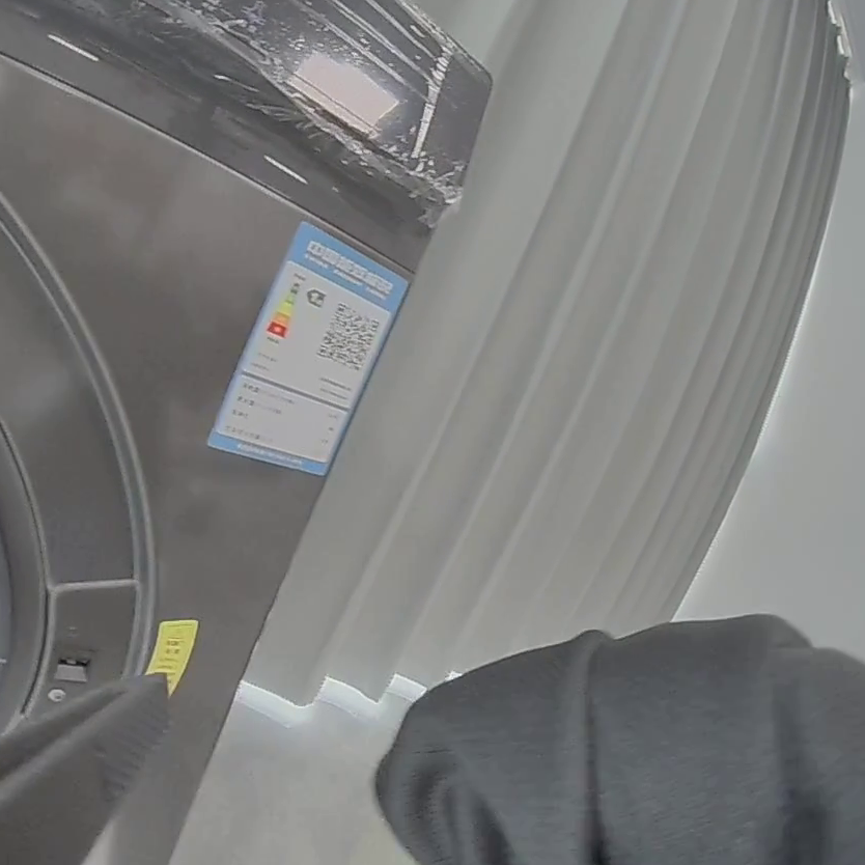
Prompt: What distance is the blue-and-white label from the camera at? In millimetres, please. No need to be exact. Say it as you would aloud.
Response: Two hundred fifty millimetres

